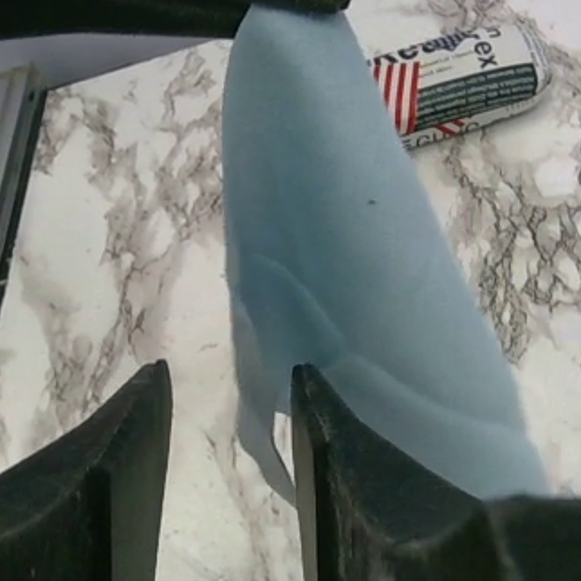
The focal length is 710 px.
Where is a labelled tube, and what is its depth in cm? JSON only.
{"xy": [459, 74], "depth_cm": 41.7}
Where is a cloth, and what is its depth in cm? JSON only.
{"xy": [341, 212], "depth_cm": 11.3}
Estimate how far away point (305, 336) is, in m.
0.129
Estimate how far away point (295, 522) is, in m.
0.318
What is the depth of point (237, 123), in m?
0.109
